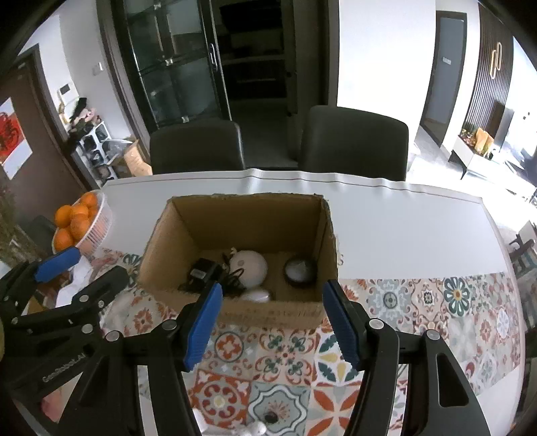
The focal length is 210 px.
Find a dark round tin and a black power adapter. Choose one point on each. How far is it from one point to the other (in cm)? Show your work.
Dark round tin: pixel (300, 271), depth ≈ 33.0 cm
Black power adapter: pixel (201, 272), depth ≈ 32.8 cm
Offset across the image ≈ 16.4 cm
Depth offset = 33.0 - 32.8 = 0.2 cm
Distance = sqrt(offset across the image^2 + depth offset^2) = sqrt(16.4^2 + 0.2^2) = 16.4 cm
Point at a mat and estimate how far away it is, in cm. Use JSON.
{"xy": [291, 395], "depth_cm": 24.1}
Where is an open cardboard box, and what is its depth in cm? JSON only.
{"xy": [161, 234], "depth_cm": 26.7}
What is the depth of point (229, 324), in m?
0.318
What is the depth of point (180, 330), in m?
0.074
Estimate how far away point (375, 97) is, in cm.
95.3
